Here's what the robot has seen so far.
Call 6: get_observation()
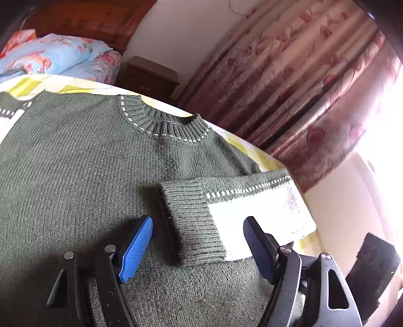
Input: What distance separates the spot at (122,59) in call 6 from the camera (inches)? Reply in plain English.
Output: The range from the camera to the spot at (122,59) in call 6 is 39.9in.
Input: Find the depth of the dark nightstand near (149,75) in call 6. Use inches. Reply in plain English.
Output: The depth at the dark nightstand near (149,75) in call 6 is 38.3in.
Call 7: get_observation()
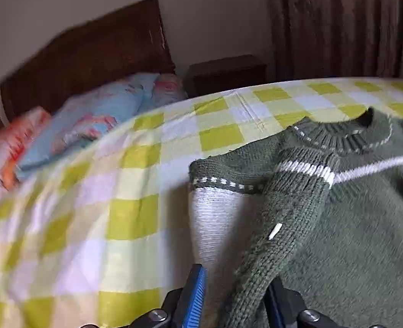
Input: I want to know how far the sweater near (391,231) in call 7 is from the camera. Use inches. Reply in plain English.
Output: Seen from the camera, the sweater near (391,231) in call 7 lies at a depth of 5.2in.
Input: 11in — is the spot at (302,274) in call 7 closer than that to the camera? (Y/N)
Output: Y.
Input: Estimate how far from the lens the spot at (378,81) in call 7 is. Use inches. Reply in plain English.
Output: The depth at the spot at (378,81) in call 7 is 15.9in.
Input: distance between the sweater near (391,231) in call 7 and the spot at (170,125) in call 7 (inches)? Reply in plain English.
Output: The vector from the sweater near (391,231) in call 7 to the spot at (170,125) in call 7 has a length of 13.3in.
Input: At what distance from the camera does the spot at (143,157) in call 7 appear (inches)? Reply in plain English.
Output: The image puts the spot at (143,157) in call 7 at a depth of 12.7in.
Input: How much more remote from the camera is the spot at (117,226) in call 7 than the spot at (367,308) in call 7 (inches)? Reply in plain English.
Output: The spot at (117,226) in call 7 sits deeper in the scene than the spot at (367,308) in call 7, by 5.2in.
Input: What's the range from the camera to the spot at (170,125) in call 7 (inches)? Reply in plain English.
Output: Looking through the camera, the spot at (170,125) in call 7 is about 15.1in away.
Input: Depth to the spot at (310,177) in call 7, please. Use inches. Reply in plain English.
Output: The depth at the spot at (310,177) in call 7 is 5.9in.
